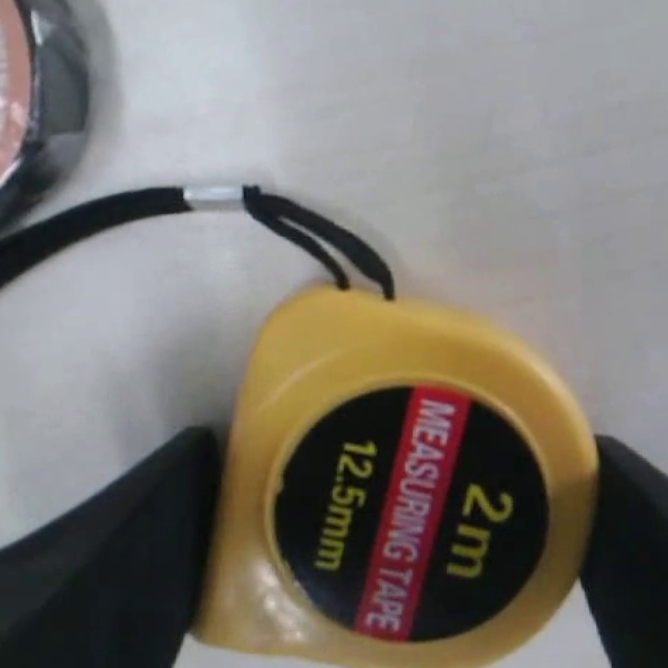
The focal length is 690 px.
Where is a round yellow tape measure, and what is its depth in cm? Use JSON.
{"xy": [409, 503], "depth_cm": 10.2}
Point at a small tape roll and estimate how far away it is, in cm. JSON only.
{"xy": [7, 59], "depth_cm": 9.3}
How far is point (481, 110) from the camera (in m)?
0.11
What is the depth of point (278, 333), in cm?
10.3
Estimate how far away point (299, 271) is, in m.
0.12
